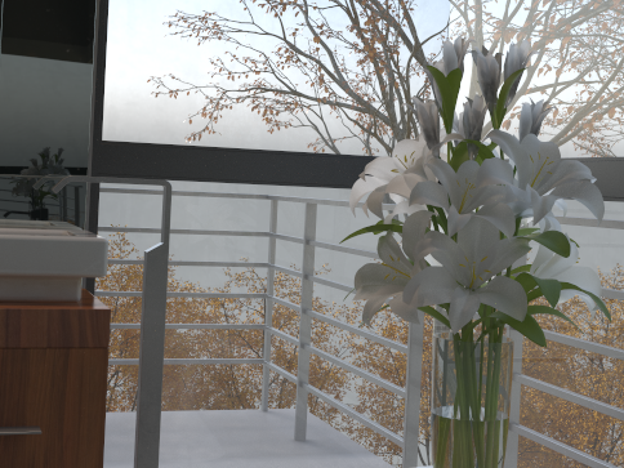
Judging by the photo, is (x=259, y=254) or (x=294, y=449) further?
(x=294, y=449)

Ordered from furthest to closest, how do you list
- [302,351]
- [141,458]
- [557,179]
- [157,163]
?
[302,351], [157,163], [141,458], [557,179]

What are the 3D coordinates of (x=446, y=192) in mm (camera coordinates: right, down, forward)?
(223, -68, 1882)

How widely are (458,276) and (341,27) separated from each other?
13.1ft

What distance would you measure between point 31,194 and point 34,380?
0.60 metres

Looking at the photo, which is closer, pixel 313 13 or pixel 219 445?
pixel 313 13

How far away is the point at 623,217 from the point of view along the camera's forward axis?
172 inches

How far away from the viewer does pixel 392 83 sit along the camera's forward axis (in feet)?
75.5

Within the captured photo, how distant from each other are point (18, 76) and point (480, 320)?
1.47m

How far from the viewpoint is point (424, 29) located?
19.6 feet

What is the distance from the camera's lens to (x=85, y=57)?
288 cm

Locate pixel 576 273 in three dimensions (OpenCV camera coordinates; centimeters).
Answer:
(45, 7, 195)

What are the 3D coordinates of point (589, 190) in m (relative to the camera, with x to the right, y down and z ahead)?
(0.45, -0.07, 1.86)

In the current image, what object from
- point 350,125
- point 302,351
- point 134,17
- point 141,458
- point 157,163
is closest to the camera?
point 141,458

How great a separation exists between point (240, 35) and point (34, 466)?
3.45 meters

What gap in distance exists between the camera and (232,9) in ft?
18.1

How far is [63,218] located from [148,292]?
0.36 meters

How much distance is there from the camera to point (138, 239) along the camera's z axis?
5.35 meters

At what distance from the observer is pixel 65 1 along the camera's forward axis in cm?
285

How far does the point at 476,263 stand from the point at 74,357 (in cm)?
97

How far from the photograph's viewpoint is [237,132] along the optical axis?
5.52 meters

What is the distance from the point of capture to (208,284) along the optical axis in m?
5.46

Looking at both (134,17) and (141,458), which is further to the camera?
(134,17)
